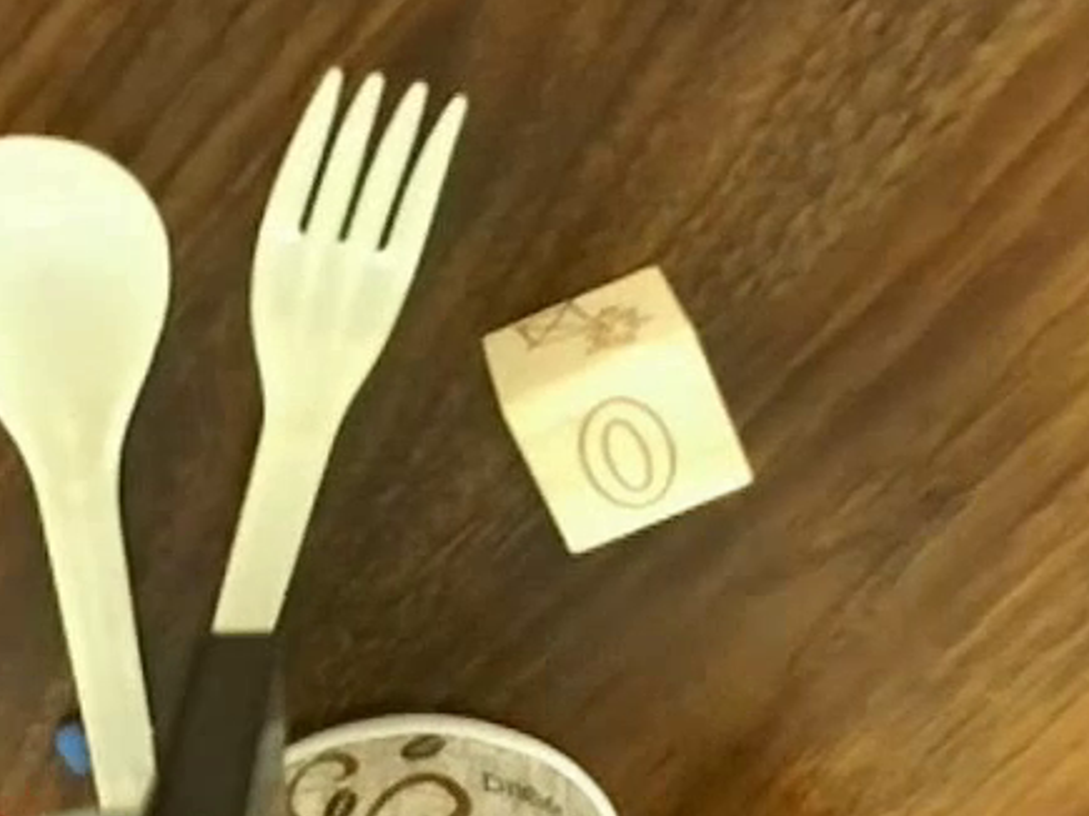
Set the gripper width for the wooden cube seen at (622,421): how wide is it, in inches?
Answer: 1.2 inches
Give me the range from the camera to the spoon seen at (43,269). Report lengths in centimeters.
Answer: 27.4 centimeters
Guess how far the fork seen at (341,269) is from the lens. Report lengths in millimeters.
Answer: 283 millimeters
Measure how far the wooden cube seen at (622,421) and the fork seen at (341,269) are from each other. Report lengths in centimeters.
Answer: 4.9 centimeters
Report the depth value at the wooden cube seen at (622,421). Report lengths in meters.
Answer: 0.274 meters
